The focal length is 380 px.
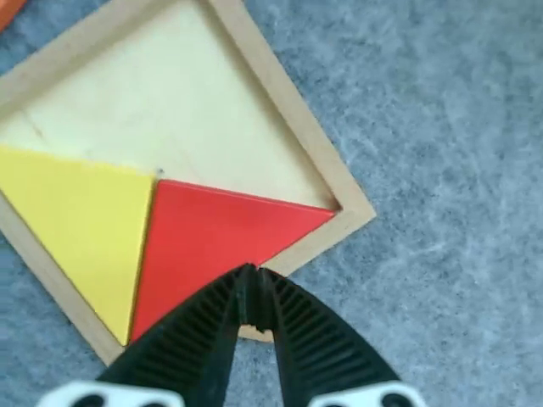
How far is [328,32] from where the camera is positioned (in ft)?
0.484

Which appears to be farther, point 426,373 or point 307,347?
point 426,373

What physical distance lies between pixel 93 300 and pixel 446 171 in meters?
0.146

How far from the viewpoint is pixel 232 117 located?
0.147 m

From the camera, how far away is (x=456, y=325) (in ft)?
0.528

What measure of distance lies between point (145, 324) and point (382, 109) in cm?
12.5

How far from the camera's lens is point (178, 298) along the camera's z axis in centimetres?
14.6

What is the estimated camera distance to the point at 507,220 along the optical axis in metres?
0.158

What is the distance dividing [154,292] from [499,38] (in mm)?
166

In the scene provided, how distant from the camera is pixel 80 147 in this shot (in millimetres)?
146

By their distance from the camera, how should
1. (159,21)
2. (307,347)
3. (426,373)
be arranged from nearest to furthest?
(307,347), (159,21), (426,373)

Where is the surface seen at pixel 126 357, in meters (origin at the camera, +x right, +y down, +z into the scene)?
(-0.033, 0.033, 0.082)

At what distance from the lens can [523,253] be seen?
16.0 cm

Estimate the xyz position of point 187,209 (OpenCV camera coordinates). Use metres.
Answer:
(-0.035, 0.002, 0.142)

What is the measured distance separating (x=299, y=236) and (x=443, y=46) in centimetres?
9.4

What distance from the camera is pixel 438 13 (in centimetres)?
14.9

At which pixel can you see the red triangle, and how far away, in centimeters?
(212, 246), 14.4 centimeters

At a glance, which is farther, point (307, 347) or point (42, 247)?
point (42, 247)
